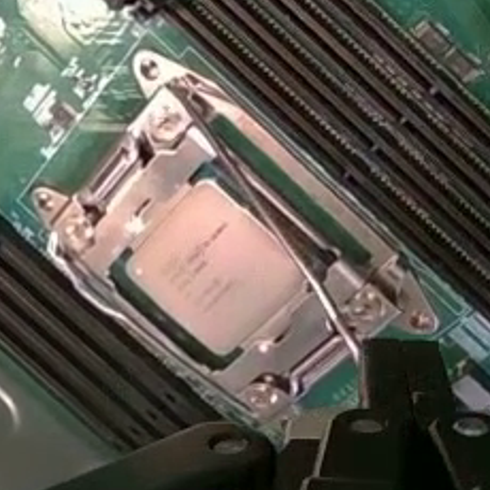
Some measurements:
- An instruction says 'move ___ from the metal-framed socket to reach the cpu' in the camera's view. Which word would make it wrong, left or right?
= left
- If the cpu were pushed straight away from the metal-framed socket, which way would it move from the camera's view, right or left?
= right
